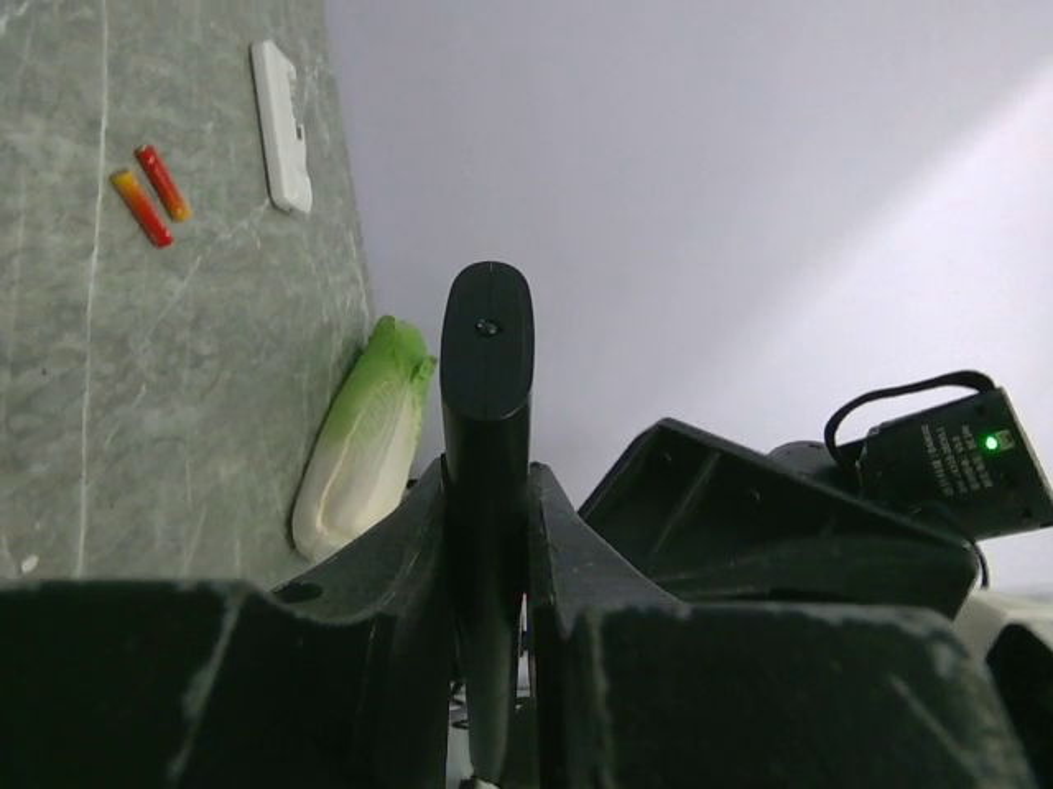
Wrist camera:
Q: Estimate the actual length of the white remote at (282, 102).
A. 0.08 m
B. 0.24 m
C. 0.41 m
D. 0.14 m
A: D
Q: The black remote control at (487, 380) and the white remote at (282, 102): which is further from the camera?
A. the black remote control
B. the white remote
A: B
